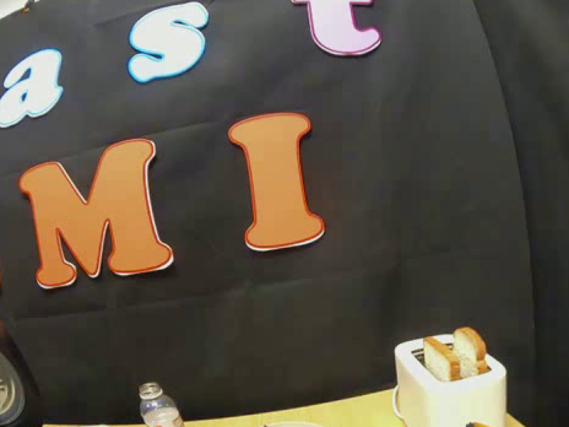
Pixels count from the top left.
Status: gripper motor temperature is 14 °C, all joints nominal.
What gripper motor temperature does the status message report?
14 °C
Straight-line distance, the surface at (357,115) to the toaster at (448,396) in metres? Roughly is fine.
0.64
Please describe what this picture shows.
The picture shows a table holding a toaster with bread in it and a clear bottle, in front of a black backdrop decorated with colourful cut-out letters.
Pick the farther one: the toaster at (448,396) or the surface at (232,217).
surface at (232,217)
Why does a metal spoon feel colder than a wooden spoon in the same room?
Metal conducts heat away from the hand more quickly than wood does.
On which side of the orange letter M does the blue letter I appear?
The right side, but the I is orange.
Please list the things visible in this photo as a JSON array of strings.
["toaster", "bread slices", "bottle", "decorative letters", "black backdrop", "table"]
